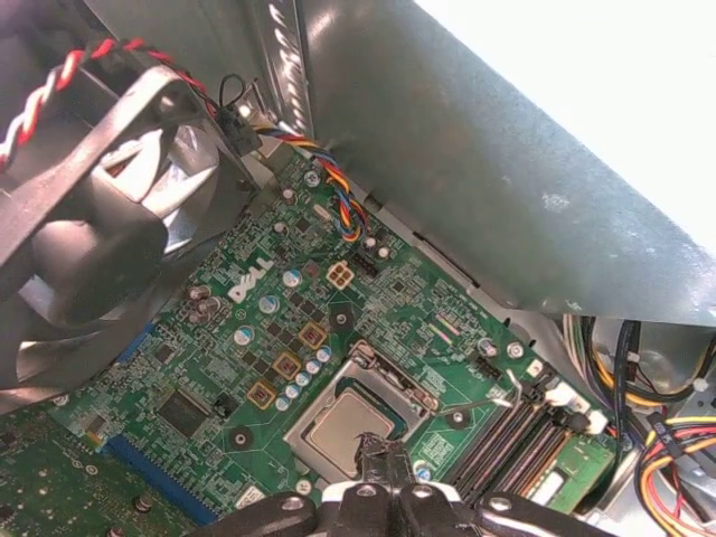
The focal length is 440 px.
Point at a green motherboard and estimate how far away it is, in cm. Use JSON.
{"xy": [252, 341], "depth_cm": 21.7}
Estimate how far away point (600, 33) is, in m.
0.082
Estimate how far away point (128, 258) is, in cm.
11.6
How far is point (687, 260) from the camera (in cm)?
8.9
